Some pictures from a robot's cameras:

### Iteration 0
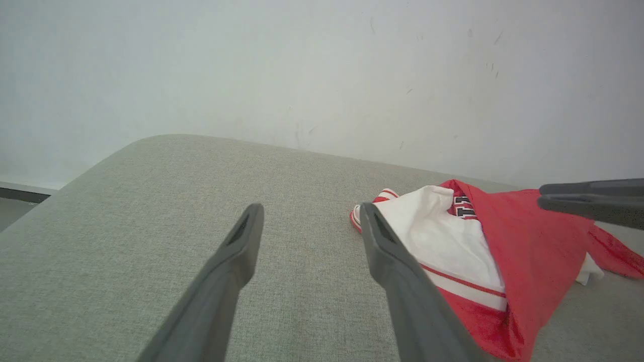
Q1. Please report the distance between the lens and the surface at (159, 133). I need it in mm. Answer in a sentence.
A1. Along the camera's viewing axis, the surface at (159, 133) is 625 millimeters out.


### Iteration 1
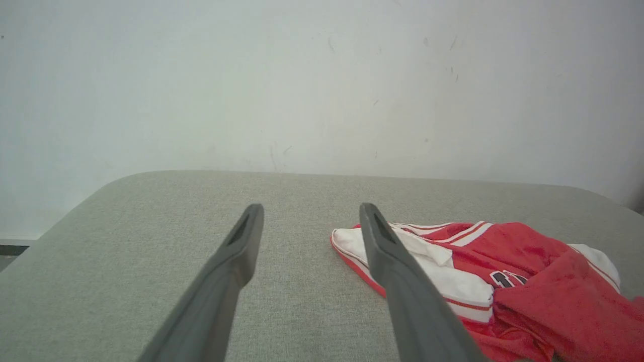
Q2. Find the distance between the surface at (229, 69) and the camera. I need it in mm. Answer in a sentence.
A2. In this image, the depth of the surface at (229, 69) is roughly 514 millimeters.

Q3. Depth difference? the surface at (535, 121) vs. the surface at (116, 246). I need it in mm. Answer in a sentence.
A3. Along the depth axis, the surface at (535, 121) lies beyond the surface at (116, 246) by 361 millimeters.

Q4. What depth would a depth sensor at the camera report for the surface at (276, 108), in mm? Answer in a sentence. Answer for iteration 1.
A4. The surface at (276, 108) has a depth from the camera of 564 millimeters.


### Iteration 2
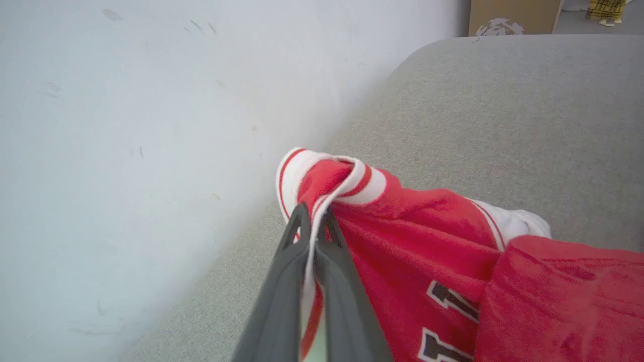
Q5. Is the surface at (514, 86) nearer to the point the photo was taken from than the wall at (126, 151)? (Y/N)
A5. N

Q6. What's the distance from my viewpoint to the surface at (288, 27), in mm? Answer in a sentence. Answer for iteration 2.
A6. Looking through the camera, the surface at (288, 27) is about 376 millimeters away.

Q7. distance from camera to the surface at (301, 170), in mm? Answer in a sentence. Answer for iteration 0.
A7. From where the picture was taken, the surface at (301, 170) is about 382 millimeters away.

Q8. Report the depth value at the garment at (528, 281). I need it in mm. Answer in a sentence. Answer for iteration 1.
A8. Relative to the camera, the garment at (528, 281) sits at a depth of 209 millimeters.

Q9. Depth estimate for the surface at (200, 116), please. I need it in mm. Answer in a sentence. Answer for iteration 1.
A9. The distance between the lens and the surface at (200, 116) is 558 millimeters.

